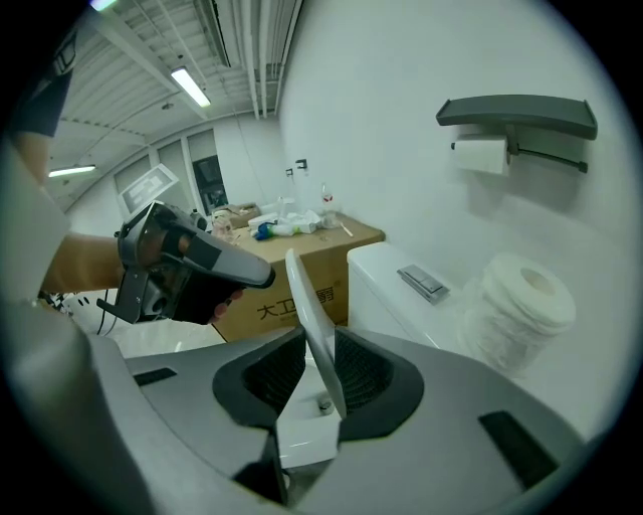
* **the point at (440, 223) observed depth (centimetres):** 36.4
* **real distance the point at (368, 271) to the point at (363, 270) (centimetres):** 1.3
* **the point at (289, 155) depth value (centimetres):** 238.1
